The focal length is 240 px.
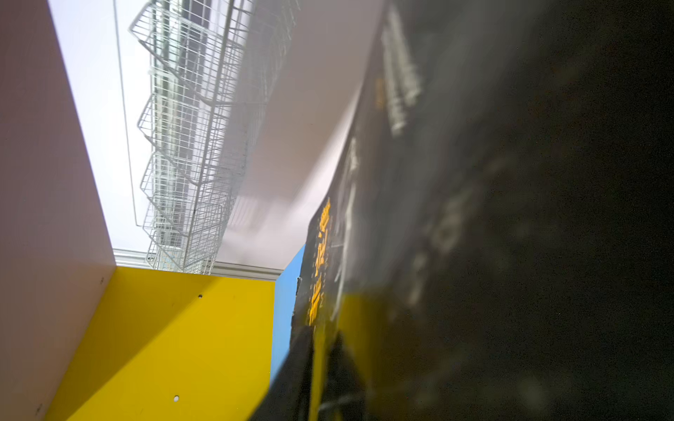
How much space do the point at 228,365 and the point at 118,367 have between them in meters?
0.133

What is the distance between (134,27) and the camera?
27.9cm

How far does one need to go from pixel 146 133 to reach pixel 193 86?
117mm

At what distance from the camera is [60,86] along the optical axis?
17.0cm

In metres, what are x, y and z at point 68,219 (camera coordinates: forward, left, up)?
(0.218, 0.252, -0.015)

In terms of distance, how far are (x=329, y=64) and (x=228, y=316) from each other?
0.423 metres

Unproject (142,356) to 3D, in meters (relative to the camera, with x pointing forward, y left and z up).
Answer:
(0.324, 0.271, -0.198)

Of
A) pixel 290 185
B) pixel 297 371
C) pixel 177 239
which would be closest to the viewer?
pixel 297 371

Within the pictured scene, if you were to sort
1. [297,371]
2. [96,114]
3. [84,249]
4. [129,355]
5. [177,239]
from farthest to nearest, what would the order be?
1. [177,239]
2. [96,114]
3. [129,355]
4. [84,249]
5. [297,371]

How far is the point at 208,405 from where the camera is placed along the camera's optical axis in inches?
12.99

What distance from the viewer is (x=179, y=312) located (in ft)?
1.220

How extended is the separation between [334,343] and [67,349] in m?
0.392

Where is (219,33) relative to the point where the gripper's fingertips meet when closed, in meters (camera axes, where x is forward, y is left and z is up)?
(0.214, 0.157, 0.258)

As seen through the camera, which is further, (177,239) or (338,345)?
(177,239)

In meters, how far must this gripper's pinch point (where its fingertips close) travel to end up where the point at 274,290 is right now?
0.412

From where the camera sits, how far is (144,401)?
302mm

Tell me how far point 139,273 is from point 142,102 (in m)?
0.246

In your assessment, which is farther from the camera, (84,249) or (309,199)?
(309,199)

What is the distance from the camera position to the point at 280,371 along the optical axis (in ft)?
0.205

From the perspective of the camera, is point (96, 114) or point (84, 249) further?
point (96, 114)

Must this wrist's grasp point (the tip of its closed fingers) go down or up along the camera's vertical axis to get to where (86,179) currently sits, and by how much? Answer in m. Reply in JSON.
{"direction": "up", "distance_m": 0.071}

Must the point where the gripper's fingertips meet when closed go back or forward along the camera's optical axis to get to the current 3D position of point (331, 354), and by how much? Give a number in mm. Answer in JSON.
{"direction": "back", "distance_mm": 21}

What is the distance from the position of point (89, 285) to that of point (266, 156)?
31.0cm

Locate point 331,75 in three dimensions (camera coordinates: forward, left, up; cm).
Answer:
(38.0, 1.4, 19.1)

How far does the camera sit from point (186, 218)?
0.540 m

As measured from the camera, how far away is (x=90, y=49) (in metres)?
0.298

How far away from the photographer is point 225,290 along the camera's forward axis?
0.424m
